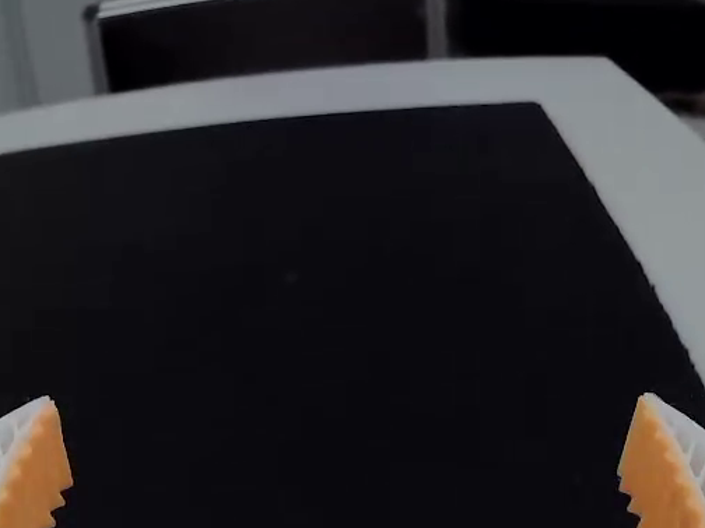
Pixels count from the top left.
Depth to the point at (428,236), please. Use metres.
Approximately 0.581 m
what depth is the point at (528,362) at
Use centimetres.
Approximately 43.5 cm
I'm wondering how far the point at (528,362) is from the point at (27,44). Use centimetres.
Approximately 363.9 cm
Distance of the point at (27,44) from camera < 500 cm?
Yes
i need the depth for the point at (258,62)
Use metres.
Approximately 1.606 m
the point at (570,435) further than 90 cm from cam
No
